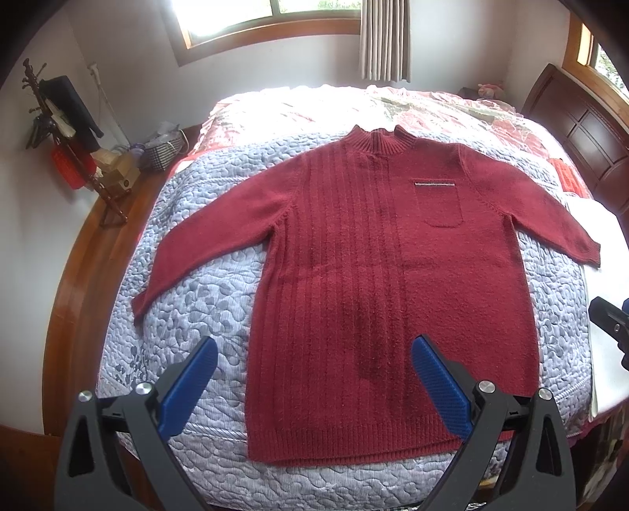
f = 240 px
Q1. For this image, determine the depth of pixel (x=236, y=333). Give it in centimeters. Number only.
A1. 32.0

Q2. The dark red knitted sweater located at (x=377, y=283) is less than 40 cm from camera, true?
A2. yes

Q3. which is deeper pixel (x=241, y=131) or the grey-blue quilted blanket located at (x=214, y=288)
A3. pixel (x=241, y=131)

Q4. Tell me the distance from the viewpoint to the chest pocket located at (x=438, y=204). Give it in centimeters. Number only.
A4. 38.8

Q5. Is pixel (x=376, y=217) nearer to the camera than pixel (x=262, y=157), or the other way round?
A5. pixel (x=376, y=217)

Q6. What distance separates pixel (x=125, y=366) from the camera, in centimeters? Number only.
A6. 38.3

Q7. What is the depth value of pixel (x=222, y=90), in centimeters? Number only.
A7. 143.5

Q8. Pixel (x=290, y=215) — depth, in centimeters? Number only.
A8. 41.1

